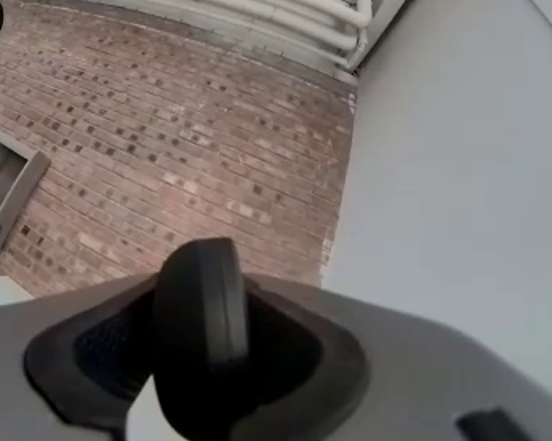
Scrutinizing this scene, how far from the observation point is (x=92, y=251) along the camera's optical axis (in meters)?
0.842

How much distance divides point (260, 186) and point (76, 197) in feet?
2.865

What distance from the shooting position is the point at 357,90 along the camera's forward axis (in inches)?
58.86

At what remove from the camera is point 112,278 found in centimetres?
86.4

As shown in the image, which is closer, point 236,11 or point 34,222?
point 34,222

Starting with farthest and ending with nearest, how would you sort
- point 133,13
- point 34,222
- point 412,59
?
1. point 133,13
2. point 412,59
3. point 34,222

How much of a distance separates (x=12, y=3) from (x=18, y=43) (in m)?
0.759

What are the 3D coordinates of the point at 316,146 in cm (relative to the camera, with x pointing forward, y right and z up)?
(129.6, 22.7, 39.0)

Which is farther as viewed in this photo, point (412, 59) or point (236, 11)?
point (236, 11)

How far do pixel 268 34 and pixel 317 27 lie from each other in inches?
11.96

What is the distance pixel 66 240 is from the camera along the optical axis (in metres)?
0.802

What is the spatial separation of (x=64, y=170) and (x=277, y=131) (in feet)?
3.648

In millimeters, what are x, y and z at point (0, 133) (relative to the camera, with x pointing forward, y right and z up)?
(596, -1271, 341)

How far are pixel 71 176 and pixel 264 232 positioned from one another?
95.3 centimetres

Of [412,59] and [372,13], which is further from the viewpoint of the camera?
[372,13]

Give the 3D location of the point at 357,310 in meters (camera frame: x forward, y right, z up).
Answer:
(0.091, 0.030, -0.032)

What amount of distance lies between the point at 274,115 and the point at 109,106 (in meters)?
0.907

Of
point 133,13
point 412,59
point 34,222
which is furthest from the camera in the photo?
point 133,13

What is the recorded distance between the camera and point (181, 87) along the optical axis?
3.577ft

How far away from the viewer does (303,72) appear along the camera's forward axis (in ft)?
4.538

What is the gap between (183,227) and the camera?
0.996 m

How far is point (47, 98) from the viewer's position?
0.801 metres

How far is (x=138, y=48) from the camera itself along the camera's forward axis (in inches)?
40.64
